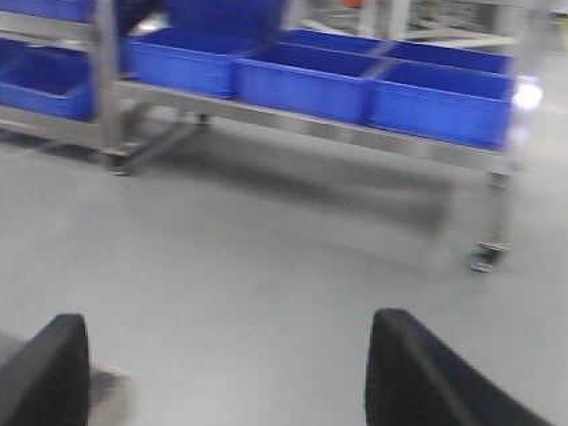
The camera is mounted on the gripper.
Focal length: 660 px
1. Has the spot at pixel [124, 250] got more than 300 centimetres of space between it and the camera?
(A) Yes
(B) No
(B)
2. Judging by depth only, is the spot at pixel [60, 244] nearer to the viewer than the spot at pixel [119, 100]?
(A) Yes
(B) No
(A)
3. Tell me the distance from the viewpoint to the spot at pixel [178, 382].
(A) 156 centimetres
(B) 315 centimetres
(A)
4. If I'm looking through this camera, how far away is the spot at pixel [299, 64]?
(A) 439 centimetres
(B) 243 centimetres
(B)
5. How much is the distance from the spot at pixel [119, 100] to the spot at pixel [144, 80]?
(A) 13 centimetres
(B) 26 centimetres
(A)
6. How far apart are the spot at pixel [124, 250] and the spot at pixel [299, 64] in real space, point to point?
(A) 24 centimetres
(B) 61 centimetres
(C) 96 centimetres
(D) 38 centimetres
(C)
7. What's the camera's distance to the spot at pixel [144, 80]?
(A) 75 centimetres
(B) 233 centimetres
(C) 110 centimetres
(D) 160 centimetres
(B)
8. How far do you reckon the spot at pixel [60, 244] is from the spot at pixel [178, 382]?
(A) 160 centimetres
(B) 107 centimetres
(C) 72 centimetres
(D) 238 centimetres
(C)
